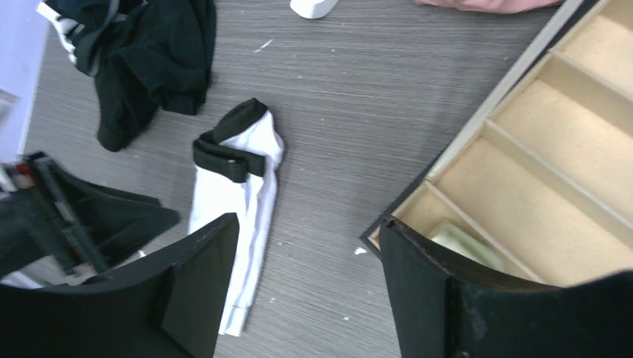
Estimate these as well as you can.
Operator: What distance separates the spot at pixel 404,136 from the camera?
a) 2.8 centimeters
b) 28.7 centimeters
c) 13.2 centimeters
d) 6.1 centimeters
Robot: b
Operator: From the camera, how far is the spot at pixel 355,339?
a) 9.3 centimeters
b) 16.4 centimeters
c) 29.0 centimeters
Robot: c
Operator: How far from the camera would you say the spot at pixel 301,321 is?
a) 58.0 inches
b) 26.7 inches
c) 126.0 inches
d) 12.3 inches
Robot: d
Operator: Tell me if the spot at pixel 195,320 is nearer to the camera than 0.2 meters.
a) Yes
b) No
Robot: a
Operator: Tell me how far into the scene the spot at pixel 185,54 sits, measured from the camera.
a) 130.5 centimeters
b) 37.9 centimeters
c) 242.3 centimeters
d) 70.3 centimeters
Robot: b
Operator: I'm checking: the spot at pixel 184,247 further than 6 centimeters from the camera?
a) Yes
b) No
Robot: a
